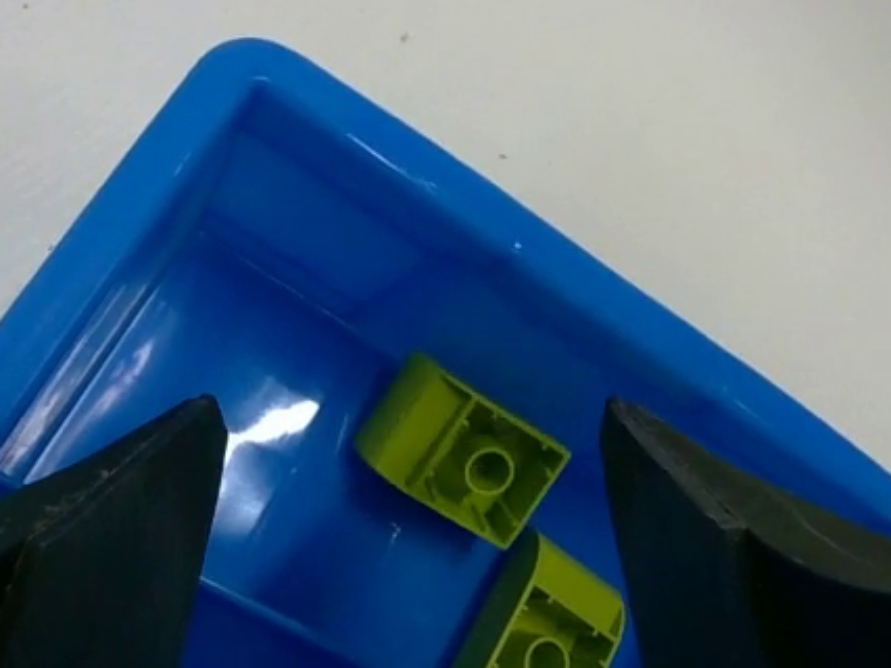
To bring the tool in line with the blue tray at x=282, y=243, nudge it left.
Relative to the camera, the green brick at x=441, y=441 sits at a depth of 0.211 meters.
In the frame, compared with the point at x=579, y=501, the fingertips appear higher.
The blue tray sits 0.204 meters from the camera.
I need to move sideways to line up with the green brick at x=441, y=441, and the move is 0.006 meters to the right.
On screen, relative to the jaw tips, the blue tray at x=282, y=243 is higher.
